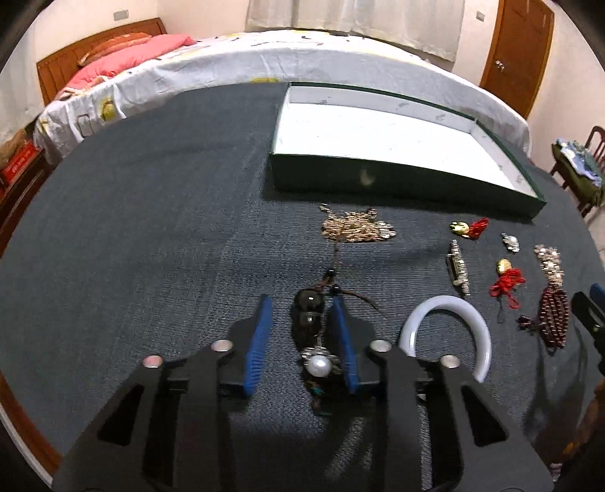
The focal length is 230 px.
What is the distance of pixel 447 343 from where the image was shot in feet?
0.38

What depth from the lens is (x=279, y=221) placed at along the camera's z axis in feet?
0.54

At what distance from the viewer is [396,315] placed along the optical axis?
0.13 metres

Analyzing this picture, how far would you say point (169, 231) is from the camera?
15.6cm

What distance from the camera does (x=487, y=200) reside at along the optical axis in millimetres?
175

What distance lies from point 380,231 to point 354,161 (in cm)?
5.3

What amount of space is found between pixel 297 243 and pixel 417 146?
0.21 m

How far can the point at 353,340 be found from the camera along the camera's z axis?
0.08 m

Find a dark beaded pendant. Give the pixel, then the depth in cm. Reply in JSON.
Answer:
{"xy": [308, 314], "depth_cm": 11.3}

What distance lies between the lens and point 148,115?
30.9 cm

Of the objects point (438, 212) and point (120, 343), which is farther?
point (438, 212)

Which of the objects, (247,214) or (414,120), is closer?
(247,214)

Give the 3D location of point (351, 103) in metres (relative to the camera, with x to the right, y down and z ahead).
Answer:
(0.073, -0.211, 0.299)

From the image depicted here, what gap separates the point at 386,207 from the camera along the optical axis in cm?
17.9

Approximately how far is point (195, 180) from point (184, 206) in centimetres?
3.3

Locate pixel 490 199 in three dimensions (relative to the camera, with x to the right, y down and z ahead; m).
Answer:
(0.188, -0.045, 0.174)

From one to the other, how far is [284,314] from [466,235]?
0.534 ft

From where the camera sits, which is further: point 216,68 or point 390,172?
point 216,68
